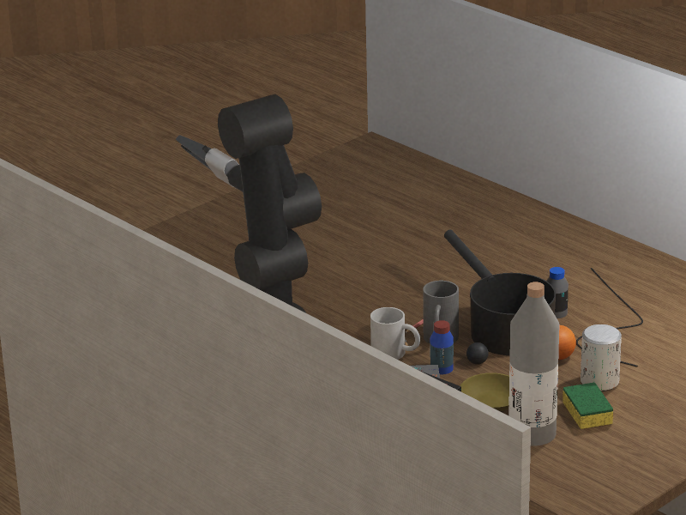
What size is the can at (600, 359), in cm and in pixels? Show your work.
Real size ≈ 11.9 cm
Opposite edges: (599, 387), (602, 324)
Size in pixels = √((602 − 599)² + (387 − 324)²) = 63 px
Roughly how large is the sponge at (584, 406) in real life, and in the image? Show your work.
Real size ≈ 7.7 cm
Opposite edges: (567, 409), (608, 402)
Size in pixels = √((608 − 567)² + (409 − 402)²) = 42 px
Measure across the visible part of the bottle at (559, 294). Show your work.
Real size ≈ 10.6 cm
Opposite edges: (553, 267), (565, 315)
Size in pixels = √((565 − 553)² + (315 − 267)²) = 49 px
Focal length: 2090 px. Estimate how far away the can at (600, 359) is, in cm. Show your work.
Depth = focal length × real size ÷ size in pixels = 2090 × 11.9 ÷ 63 = 394.8 cm
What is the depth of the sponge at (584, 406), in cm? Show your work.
Depth = focal length × real size ÷ size in pixels = 2090 × 7.7 ÷ 42 = 383.2 cm
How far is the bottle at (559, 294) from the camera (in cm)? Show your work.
Depth = focal length × real size ÷ size in pixels = 2090 × 10.6 ÷ 49 = 452.1 cm
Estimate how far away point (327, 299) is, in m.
4.341
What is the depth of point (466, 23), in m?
4.688
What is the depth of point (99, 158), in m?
6.498
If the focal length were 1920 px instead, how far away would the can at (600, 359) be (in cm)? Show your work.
Depth = focal length × real size ÷ size in pixels = 1920 × 11.9 ÷ 63 = 362.7 cm
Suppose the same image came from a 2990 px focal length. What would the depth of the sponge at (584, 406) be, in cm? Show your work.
Depth = focal length × real size ÷ size in pixels = 2990 × 7.7 ÷ 42 = 548.2 cm
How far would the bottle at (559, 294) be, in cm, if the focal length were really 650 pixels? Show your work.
Depth = focal length × real size ÷ size in pixels = 650 × 10.6 ÷ 49 = 140.6 cm
